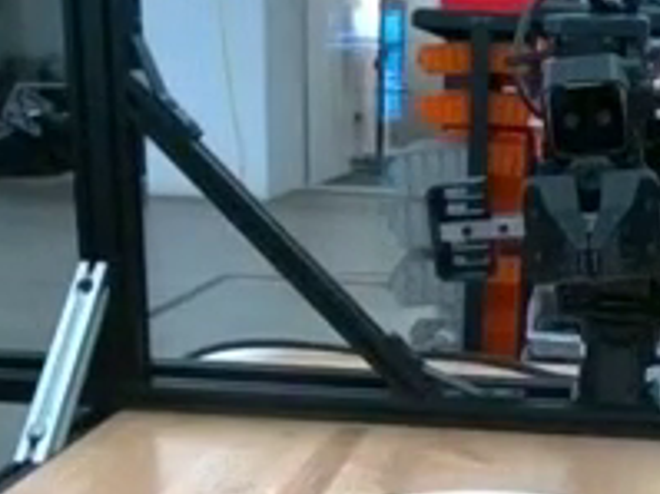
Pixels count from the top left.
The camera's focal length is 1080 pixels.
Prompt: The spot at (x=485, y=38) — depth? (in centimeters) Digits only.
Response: 258.2

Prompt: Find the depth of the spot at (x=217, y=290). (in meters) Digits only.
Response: 3.715

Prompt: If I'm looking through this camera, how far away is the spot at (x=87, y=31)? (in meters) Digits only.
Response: 0.770

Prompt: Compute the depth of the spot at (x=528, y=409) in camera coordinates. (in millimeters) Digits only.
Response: 731

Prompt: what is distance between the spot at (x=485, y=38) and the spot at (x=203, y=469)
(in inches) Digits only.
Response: 80.7

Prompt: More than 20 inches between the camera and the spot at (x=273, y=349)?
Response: Yes.

